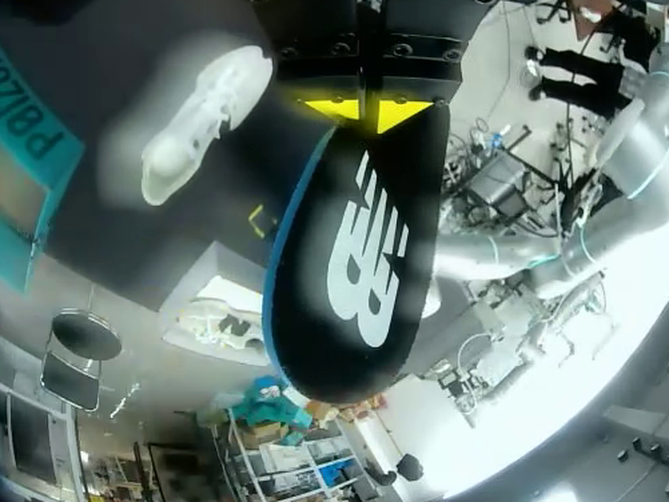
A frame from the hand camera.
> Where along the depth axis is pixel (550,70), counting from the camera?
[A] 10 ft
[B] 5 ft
B
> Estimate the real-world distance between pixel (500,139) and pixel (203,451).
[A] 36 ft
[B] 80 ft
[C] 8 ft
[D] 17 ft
D
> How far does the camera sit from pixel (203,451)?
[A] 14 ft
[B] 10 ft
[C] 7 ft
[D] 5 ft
B
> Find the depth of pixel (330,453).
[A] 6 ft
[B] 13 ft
B
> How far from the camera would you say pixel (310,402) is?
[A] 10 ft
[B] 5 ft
A
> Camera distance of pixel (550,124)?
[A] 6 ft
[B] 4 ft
A
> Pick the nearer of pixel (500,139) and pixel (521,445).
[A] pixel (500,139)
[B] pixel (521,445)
A
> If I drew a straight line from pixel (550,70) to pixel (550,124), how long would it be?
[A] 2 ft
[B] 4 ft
A
